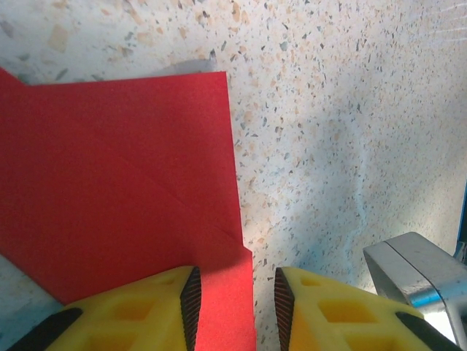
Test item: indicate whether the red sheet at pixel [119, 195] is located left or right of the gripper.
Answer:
left
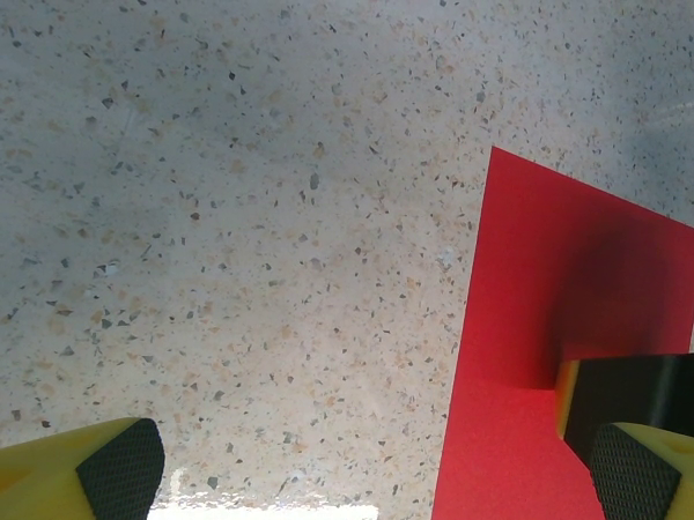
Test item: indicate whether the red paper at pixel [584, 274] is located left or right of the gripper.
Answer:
right
